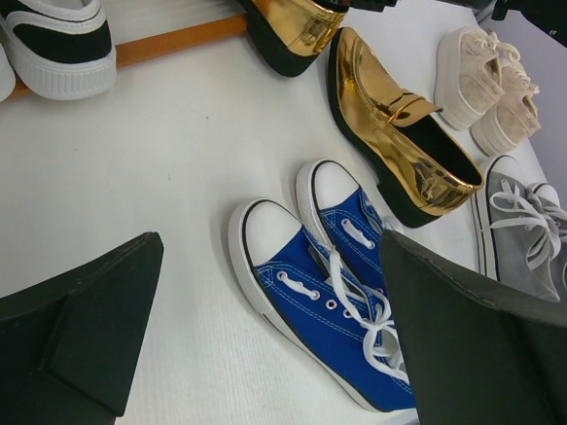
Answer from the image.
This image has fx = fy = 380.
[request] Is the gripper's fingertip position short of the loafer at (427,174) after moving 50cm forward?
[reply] No
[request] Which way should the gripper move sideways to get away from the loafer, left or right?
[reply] left
